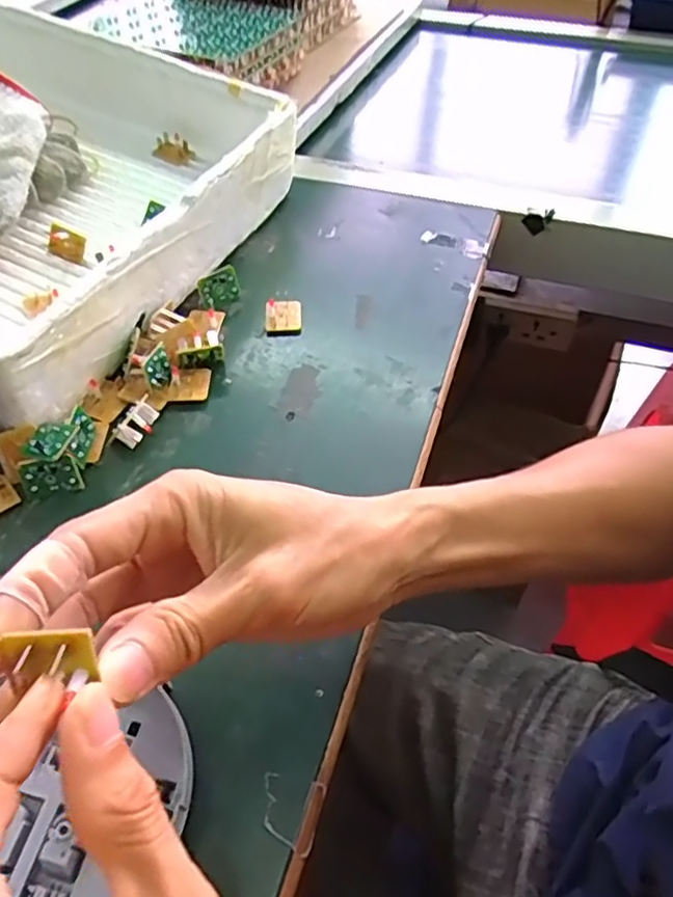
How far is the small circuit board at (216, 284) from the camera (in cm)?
47.4
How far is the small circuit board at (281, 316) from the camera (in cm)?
46.7
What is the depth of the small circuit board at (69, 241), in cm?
46.7
